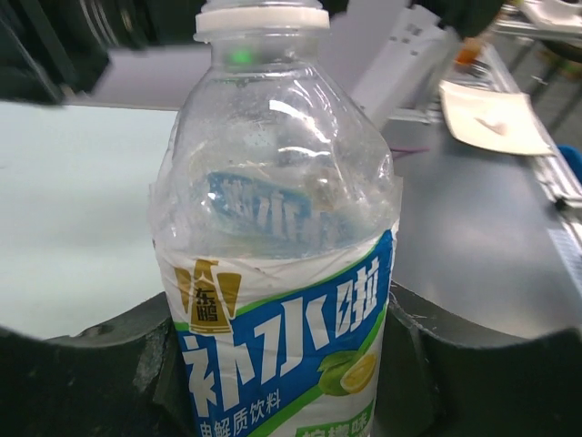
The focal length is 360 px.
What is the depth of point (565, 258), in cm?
61.4
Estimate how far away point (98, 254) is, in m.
0.53
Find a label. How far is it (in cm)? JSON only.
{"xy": [279, 336], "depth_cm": 7.8}
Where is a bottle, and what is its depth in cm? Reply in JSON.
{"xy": [275, 190], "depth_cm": 7.8}
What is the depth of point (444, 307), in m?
0.54
